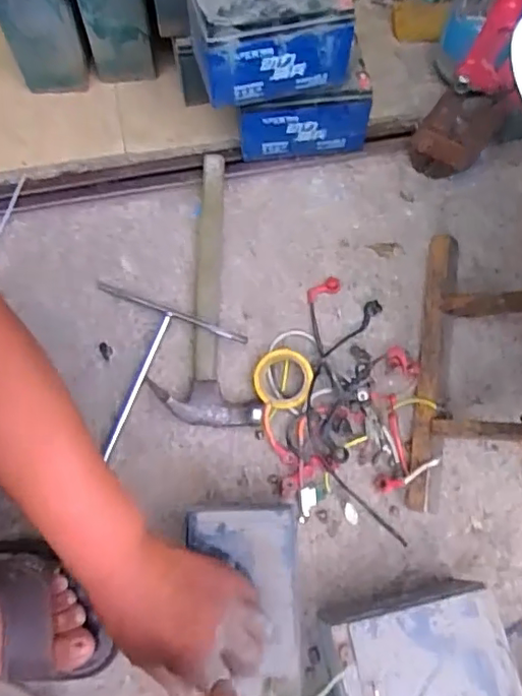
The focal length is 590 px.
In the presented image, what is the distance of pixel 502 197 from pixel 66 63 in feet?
1.85

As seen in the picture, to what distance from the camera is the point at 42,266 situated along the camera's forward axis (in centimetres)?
67.9

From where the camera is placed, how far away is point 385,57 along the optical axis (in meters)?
0.78

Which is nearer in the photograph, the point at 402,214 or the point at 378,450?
the point at 378,450

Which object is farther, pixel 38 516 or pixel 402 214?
pixel 402 214

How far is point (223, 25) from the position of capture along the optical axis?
1.757 feet

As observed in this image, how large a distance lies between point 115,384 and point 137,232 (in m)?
0.18

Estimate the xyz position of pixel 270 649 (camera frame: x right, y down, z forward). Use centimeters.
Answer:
(0.8, 25.0, 51.4)

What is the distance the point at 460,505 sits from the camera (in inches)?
25.76

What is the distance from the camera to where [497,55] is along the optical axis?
57.2 cm

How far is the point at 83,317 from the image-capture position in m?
0.67

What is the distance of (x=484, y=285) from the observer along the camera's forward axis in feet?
2.31

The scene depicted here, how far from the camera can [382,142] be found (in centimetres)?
73.6

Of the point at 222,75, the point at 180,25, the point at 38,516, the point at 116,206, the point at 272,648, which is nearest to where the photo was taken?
the point at 38,516

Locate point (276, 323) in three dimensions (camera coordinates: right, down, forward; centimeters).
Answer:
(1.8, -3.0, 67.7)

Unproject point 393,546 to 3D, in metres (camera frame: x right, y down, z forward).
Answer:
(0.138, 0.204, 0.627)

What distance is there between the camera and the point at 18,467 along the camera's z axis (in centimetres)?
41.6

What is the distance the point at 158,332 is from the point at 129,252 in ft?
0.36

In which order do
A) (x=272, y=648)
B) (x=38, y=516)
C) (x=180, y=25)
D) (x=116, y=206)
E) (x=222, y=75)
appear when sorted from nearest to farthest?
(x=38, y=516)
(x=272, y=648)
(x=222, y=75)
(x=180, y=25)
(x=116, y=206)

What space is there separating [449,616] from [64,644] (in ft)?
1.13

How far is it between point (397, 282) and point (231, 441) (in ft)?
0.88

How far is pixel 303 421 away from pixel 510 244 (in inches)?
13.20

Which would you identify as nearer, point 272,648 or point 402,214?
point 272,648
